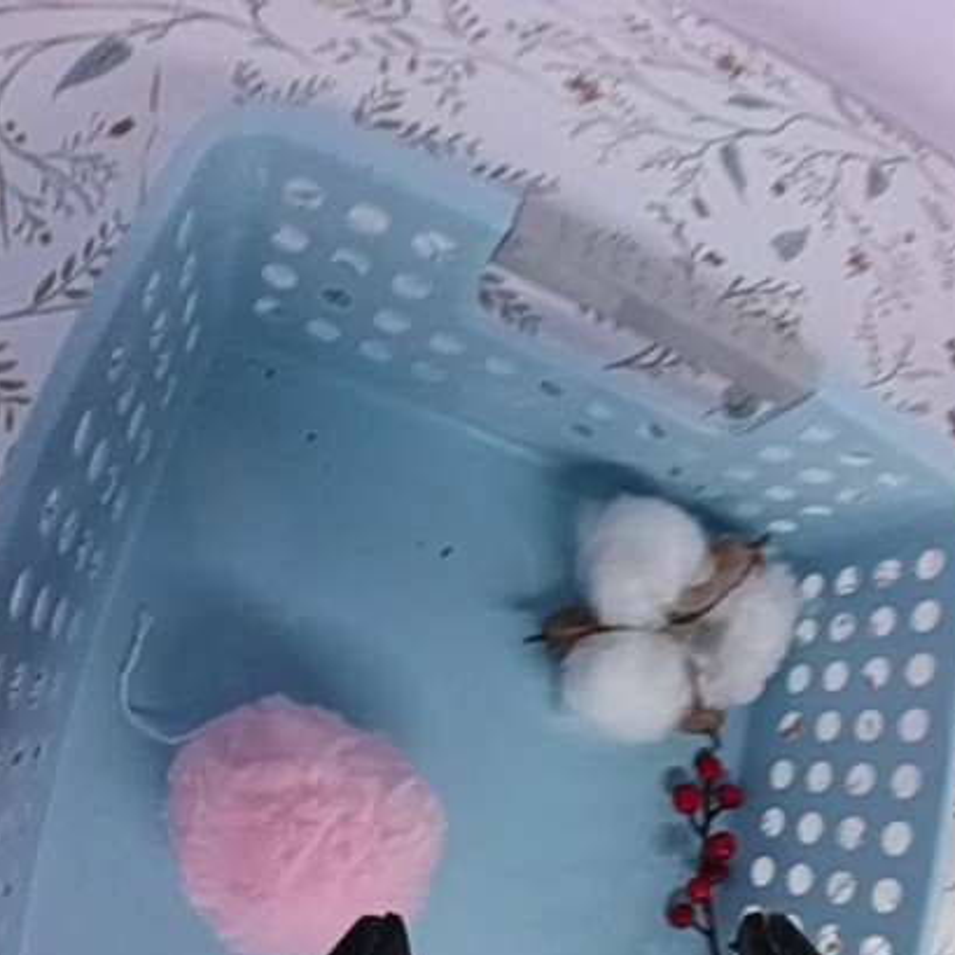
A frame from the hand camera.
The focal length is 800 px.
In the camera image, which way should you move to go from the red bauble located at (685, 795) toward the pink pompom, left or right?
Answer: left
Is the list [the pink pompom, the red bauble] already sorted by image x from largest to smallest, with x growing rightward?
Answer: no
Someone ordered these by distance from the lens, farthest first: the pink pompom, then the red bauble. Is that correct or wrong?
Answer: wrong
